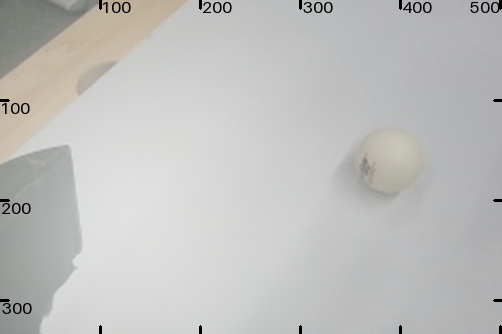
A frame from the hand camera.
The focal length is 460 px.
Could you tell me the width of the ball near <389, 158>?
About 4.1 cm, judging by the image.
